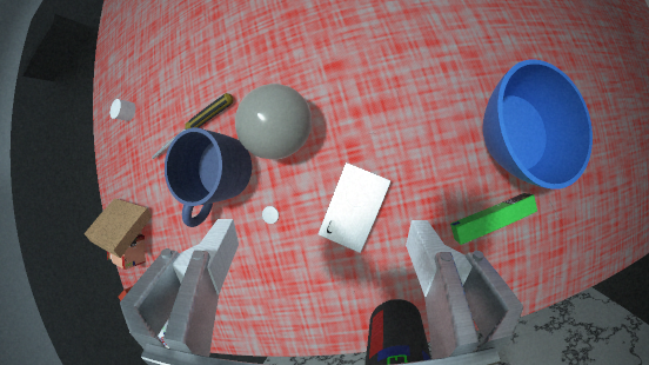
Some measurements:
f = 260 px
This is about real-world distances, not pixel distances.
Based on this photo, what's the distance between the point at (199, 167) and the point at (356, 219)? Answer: 17.9 centimeters
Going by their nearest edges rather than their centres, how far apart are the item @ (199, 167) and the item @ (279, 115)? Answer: 1.3 centimeters
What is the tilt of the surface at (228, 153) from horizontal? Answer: 89°
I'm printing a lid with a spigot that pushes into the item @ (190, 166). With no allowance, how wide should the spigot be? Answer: 6.4 centimeters
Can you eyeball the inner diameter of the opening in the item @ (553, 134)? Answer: 9.3 centimeters
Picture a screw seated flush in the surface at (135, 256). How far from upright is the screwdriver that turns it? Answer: 90°
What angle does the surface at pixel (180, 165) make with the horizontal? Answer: 89°
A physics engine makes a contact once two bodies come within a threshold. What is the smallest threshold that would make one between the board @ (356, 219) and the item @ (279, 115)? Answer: 4.0 centimeters
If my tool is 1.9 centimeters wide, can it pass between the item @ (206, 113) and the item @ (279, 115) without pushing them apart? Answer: Yes
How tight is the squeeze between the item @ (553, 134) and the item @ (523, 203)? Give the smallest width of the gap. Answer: 1.4 centimeters
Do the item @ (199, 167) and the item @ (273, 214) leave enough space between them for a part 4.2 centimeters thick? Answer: No
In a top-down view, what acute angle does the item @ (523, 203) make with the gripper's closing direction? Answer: 21°
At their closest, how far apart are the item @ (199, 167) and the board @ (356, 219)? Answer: 8.7 centimeters
